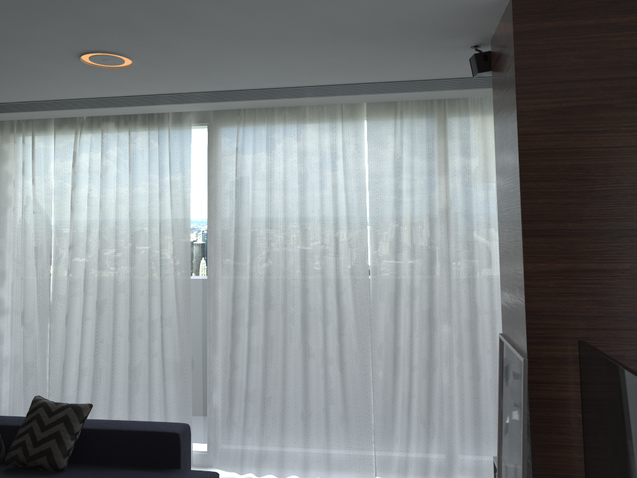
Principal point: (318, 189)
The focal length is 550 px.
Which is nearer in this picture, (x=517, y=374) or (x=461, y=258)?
(x=517, y=374)

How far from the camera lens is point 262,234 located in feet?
12.9

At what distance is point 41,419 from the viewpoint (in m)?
3.29

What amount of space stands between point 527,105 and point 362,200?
1.84 meters

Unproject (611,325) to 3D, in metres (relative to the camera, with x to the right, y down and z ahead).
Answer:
(1.04, 0.48, 1.94)

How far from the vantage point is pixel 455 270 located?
12.1 ft

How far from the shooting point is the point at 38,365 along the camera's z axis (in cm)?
413

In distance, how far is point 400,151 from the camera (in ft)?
12.2

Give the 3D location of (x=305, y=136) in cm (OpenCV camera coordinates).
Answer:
(-9, -37, 385)

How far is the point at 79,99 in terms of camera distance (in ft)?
11.7

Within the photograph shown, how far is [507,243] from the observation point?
89.8 inches

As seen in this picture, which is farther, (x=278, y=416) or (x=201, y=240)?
(x=201, y=240)

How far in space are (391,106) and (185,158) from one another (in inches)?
61.0

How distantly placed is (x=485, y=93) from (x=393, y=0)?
5.50ft

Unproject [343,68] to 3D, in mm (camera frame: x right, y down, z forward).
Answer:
(136, -659, 2974)

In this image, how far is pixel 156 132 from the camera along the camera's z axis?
13.5 ft

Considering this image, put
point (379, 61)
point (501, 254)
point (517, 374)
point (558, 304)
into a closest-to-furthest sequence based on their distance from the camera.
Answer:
1. point (558, 304)
2. point (517, 374)
3. point (501, 254)
4. point (379, 61)

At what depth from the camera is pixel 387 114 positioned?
12.5ft

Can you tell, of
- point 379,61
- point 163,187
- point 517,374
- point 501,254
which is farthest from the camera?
point 163,187

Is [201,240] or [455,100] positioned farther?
[201,240]

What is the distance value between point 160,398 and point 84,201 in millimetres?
1574

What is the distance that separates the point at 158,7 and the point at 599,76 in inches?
66.3

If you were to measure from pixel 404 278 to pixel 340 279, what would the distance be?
432mm
